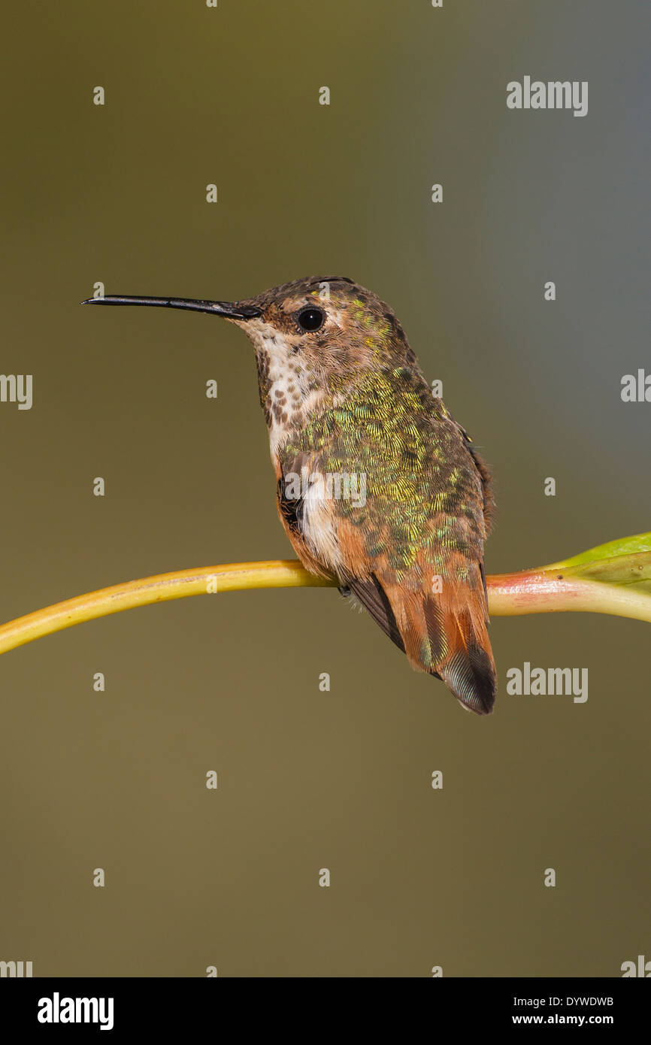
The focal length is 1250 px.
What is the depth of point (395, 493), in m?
0.125
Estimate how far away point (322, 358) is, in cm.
13.0
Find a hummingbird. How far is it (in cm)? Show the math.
Pixel: (378, 461)
Endpoints: (275, 289), (492, 709)
Apparent span = √((492 − 275)² + (709 − 289)²) = 473 px
True span ≈ 4.8 cm
Depth = focal length × true span / apparent span = 1250 × 4.8 / 473 = 12.7 cm
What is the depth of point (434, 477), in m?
0.127
